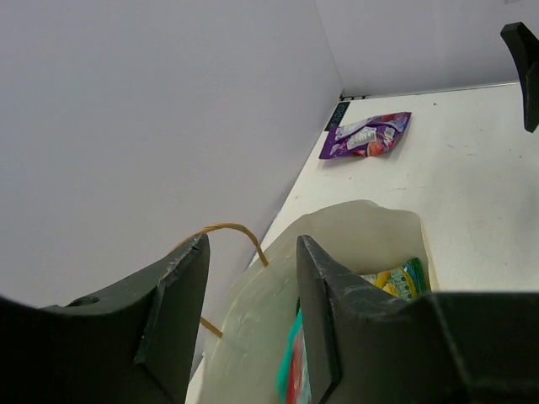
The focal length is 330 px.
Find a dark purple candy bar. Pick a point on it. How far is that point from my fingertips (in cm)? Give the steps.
Where the fingertips would meet: at (251, 242), depth ≈ 14.9 cm
Dark purple candy bar: at (373, 136), depth ≈ 66.3 cm
Ahead = object depth - fingertip depth = 66.3 - 14.9 = 51.4 cm
Right of the fingertips ≈ 22.7 cm
Down from the fingertips ≈ -15.4 cm
Distance = sqrt(ahead^2 + right^2 + down^2) = sqrt(51.4^2 + 22.7^2 + (-15.4)^2) = 58.3 cm
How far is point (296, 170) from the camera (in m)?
0.758
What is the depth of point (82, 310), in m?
0.061
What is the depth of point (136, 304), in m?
0.072
